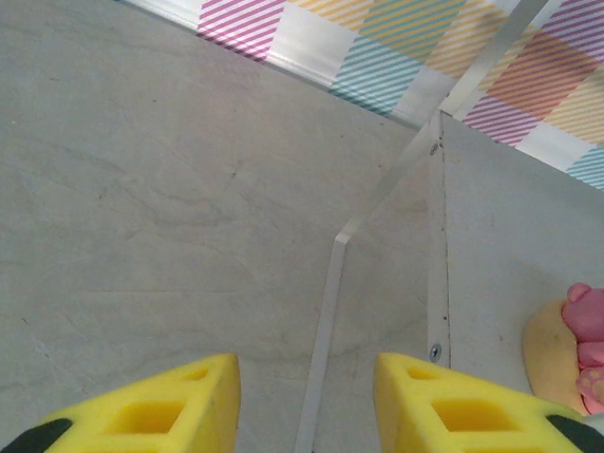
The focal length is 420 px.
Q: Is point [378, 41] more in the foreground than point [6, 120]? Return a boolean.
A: False
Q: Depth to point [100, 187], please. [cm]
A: Roughly 32.9 cm.
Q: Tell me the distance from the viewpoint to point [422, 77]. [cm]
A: Roughly 49.9 cm.
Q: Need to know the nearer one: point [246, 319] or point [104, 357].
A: Point [104, 357].
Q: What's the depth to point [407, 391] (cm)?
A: Roughly 7.1 cm.
